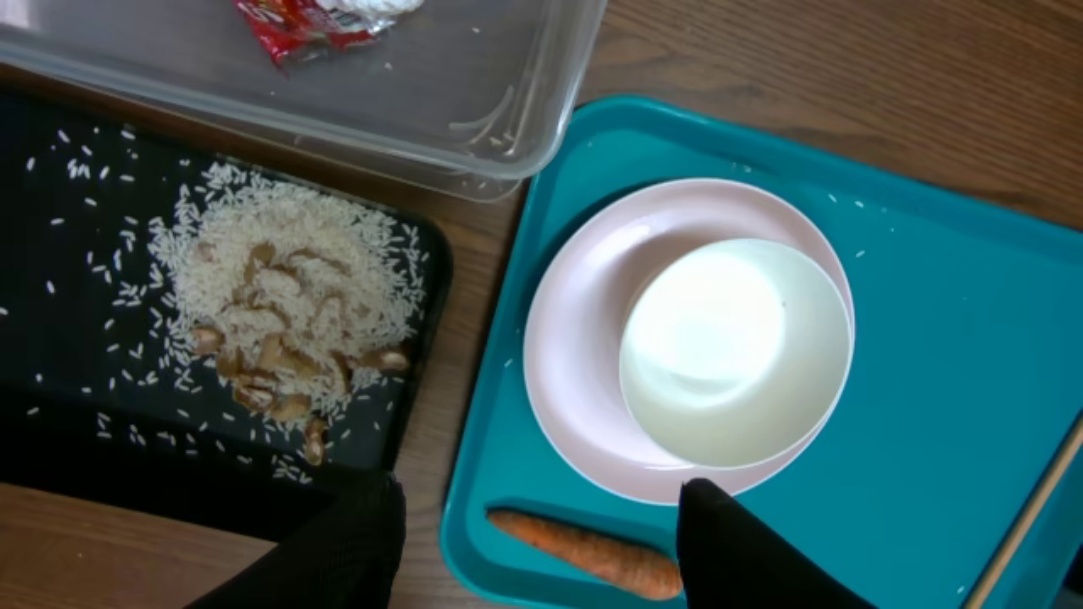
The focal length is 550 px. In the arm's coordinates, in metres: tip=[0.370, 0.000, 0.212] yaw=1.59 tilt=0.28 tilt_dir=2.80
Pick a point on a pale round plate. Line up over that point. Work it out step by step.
Pale round plate: at (682, 213)
Going straight down, the gripper lands at: (503, 295)
Gap right in the image: about 0.096 m
Gap up in the image: about 0.044 m
Image right, in the arm's axes = (cos(yaw), sin(yaw)) = (cos(1.59), sin(1.59)) = (-0.019, 1.000)
Image up, in the arm's axes = (-sin(yaw), cos(yaw)) = (-1.000, -0.019)
Move = gap right * image right + gap up * image up = 0.096 * (-0.019, 1.000) + 0.044 * (-1.000, -0.019) = (-0.046, 0.095) m
Goal = tip + move = (0.370, 0.000) + (-0.046, 0.095) = (0.324, 0.095) m
Distance to move = sqrt((-0.046)^2 + 0.095^2) = 0.106 m
Lined up to begin with (within 0.02 m)? 0.106 >= 0.02, so no
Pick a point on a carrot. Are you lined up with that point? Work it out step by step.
Carrot: at (630, 565)
Going straight down, the gripper lands at: (503, 295)
Gap right in the image: about 0.074 m
Gap up in the image: about -0.162 m
Image right, in the arm's axes = (cos(yaw), sin(yaw)) = (cos(1.59), sin(1.59)) = (-0.019, 1.000)
Image up, in the arm's axes = (-sin(yaw), cos(yaw)) = (-1.000, -0.019)
Move = gap right * image right + gap up * image up = 0.074 * (-0.019, 1.000) + (-0.162) * (-1.000, -0.019) = (0.161, 0.077) m
Goal = tip + move = (0.370, 0.000) + (0.161, 0.077) = (0.531, 0.077) m
Distance to move = sqrt(0.161^2 + 0.077^2) = 0.178 m
Lined up (within 0.02 m)? 0.178 >= 0.02, so no
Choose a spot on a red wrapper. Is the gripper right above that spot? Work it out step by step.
Red wrapper: at (298, 27)
Going straight down, the gripper lands at: (503, 295)
Gap right in the image: about -0.088 m
Gap up in the image: about 0.122 m
Image right, in the arm's axes = (cos(yaw), sin(yaw)) = (cos(1.59), sin(1.59)) = (-0.019, 1.000)
Image up, in the arm's axes = (-sin(yaw), cos(yaw)) = (-1.000, -0.019)
Move = gap right * image right + gap up * image up = -0.088 * (-0.019, 1.000) + 0.122 * (-1.000, -0.019) = (-0.120, -0.090) m
Goal = tip + move = (0.370, 0.000) + (-0.120, -0.090) = (0.250, -0.090) m
Distance to move = sqrt((-0.120)^2 + (-0.090)^2) = 0.150 m
Lined up (within 0.02 m)? 0.150 >= 0.02, so no
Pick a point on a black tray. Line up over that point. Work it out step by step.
Black tray: at (215, 491)
Going straight down, the gripper lands at: (503, 295)
Gap right in the image: about -0.165 m
Gap up in the image: about -0.116 m
Image right, in the arm's axes = (cos(yaw), sin(yaw)) = (cos(1.59), sin(1.59)) = (-0.019, 1.000)
Image up, in the arm's axes = (-sin(yaw), cos(yaw)) = (-1.000, -0.019)
Move = gap right * image right + gap up * image up = -0.165 * (-0.019, 1.000) + (-0.116) * (-1.000, -0.019) = (0.119, -0.163) m
Goal = tip + move = (0.370, 0.000) + (0.119, -0.163) = (0.489, -0.163) m
Distance to move = sqrt(0.119^2 + (-0.163)^2) = 0.202 m
Lined up to begin with (within 0.02 m)? 0.202 >= 0.02, so no
